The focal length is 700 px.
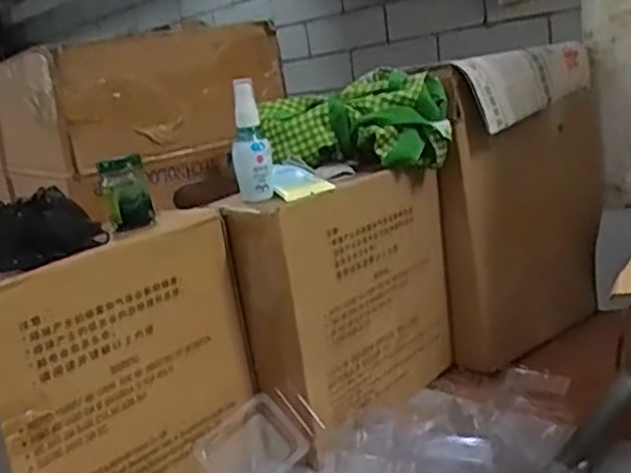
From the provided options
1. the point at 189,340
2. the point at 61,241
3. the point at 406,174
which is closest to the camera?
the point at 61,241

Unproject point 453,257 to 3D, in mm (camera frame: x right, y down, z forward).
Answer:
(173, 27, 889)

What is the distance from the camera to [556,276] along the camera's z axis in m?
0.997

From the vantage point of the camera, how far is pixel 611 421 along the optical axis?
2.298 feet

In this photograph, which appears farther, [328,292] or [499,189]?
[499,189]

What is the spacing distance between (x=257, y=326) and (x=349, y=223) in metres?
0.144

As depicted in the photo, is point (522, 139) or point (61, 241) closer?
point (61, 241)

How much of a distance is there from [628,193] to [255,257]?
26.81 inches

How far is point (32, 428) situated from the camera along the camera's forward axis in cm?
54.9

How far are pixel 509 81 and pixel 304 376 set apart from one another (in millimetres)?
438

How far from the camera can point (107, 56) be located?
2.751ft

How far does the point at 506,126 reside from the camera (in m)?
0.860

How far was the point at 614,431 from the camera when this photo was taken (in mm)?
707

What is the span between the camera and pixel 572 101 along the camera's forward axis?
0.992 m

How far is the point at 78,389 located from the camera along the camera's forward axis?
1.906 ft

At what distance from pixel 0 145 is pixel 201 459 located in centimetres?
64.2

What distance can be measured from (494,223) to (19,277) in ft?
1.891

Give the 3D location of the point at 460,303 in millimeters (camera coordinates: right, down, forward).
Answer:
(184, 85, 901)

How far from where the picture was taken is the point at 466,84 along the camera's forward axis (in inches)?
32.72

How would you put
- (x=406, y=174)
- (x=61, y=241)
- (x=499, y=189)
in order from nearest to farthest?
(x=61, y=241) < (x=406, y=174) < (x=499, y=189)

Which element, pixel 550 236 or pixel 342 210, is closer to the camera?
pixel 342 210

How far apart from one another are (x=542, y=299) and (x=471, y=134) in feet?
0.919

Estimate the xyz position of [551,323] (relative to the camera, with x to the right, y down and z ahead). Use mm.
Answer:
(328, 121, 993)
